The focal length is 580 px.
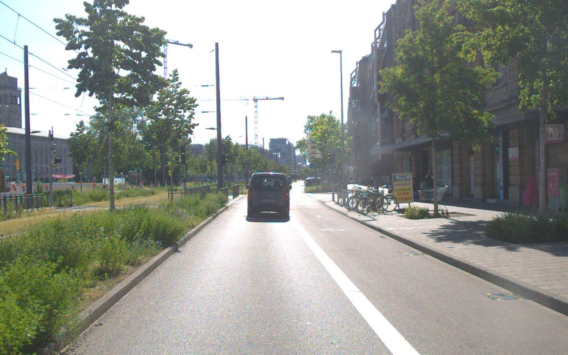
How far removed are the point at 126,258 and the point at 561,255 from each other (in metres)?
7.61

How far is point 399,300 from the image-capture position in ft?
25.3

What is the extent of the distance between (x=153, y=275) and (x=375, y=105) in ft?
233

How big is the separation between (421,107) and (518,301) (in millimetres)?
14428

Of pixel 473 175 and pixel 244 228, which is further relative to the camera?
pixel 473 175

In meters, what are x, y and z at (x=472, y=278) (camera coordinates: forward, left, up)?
(9.58, -3.05, -1.57)

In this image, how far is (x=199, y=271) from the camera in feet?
31.9

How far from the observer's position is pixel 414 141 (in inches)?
1354

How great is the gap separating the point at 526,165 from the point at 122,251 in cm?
2020

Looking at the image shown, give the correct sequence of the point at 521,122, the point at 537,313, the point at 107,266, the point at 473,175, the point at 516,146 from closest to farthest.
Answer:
the point at 537,313 → the point at 107,266 → the point at 521,122 → the point at 516,146 → the point at 473,175

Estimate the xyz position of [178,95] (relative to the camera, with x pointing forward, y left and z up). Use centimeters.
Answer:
(2372, 432, 317)

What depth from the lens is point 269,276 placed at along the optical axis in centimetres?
940

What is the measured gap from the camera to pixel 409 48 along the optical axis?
857 inches

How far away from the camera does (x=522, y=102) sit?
15.2 metres

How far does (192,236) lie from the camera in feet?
49.2

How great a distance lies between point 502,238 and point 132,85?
9.16 m

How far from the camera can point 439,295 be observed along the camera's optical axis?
8088mm

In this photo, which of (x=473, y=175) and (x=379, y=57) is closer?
(x=473, y=175)

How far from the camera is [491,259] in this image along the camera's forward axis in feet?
34.4

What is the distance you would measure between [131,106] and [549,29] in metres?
9.47

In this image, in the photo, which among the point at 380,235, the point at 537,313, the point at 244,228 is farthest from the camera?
the point at 244,228

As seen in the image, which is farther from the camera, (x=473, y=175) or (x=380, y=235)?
(x=473, y=175)

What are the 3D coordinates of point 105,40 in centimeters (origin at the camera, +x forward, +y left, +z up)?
(1280, 395, 289)
